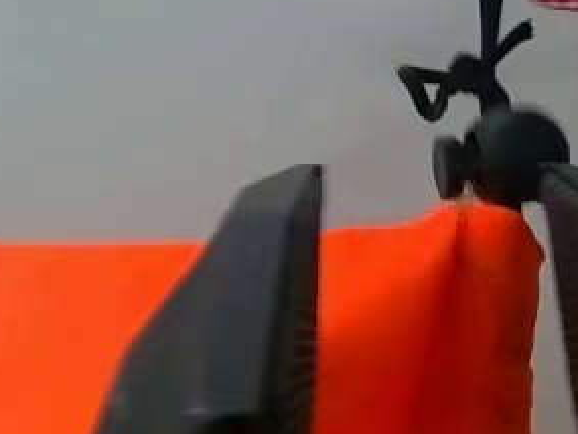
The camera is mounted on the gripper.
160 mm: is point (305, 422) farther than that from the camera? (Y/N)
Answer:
N
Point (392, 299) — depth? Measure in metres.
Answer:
0.108 m
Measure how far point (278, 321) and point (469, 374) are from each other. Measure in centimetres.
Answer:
4.5 cm
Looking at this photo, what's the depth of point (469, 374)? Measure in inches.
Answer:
4.2 in
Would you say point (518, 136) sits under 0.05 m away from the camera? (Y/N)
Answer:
N
